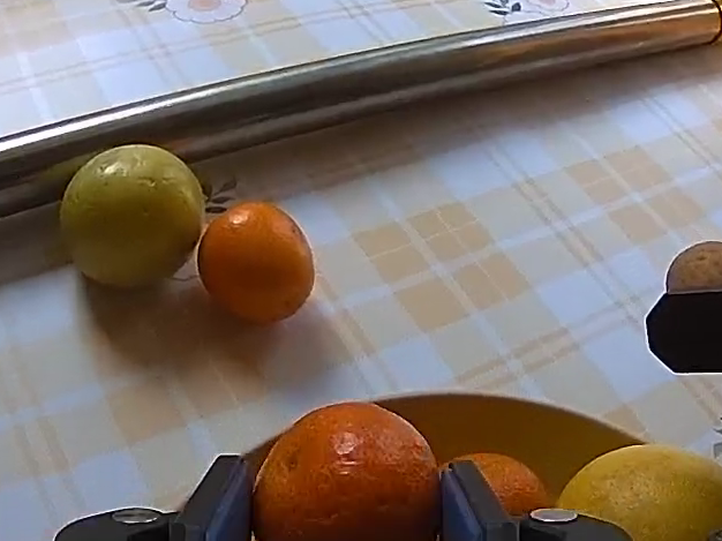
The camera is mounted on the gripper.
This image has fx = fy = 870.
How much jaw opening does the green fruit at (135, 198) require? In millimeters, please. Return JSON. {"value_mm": 45}
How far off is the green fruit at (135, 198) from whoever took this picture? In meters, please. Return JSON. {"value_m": 0.258}
